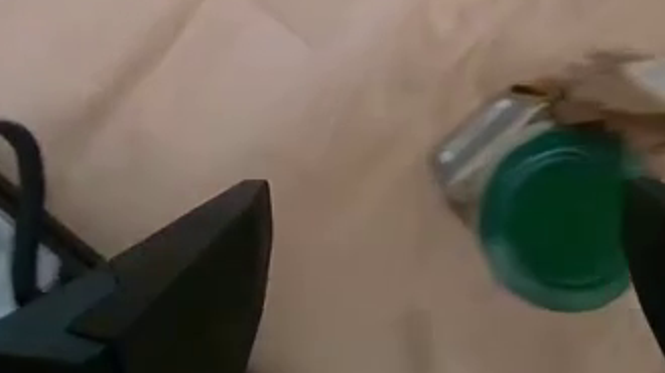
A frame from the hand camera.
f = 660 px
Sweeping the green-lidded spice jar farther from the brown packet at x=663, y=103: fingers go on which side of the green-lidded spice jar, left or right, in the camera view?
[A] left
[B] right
[B] right

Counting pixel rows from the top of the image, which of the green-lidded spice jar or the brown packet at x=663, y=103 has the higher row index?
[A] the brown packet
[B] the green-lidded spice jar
[B] the green-lidded spice jar

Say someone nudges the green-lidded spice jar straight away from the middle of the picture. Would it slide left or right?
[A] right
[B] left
[A] right

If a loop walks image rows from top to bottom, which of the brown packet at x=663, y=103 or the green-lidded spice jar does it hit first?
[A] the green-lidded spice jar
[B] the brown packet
[B] the brown packet

